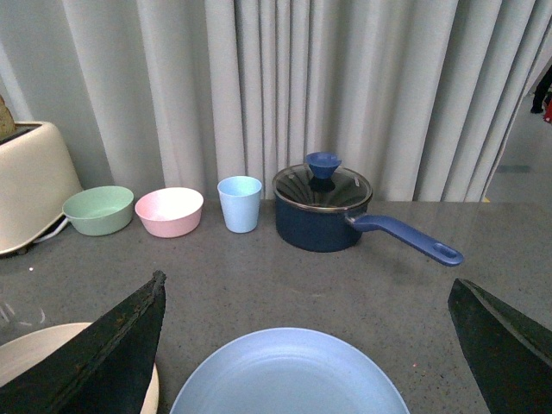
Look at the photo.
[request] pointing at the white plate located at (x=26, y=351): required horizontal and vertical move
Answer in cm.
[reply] Left 28.3 centimetres, then down 25.0 centimetres.
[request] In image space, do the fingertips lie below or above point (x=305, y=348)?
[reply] Above.
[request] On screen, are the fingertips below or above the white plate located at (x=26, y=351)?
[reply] Above.
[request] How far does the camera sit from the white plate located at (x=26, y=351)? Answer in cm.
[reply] Approximately 37.3 centimetres.
